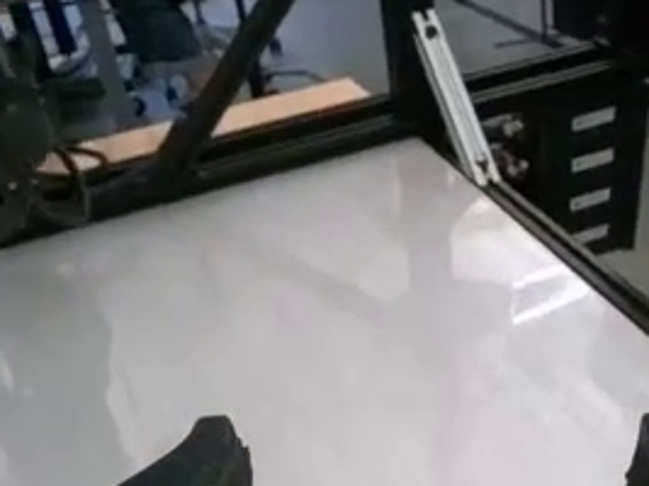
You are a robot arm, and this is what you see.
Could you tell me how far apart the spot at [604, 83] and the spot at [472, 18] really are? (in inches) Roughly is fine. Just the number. 133
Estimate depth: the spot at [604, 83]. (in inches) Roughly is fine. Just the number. 29
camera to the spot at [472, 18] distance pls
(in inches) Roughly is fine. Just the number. 156
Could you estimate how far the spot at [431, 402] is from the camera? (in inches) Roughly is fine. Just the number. 16
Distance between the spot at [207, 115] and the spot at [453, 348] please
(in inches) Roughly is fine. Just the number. 12
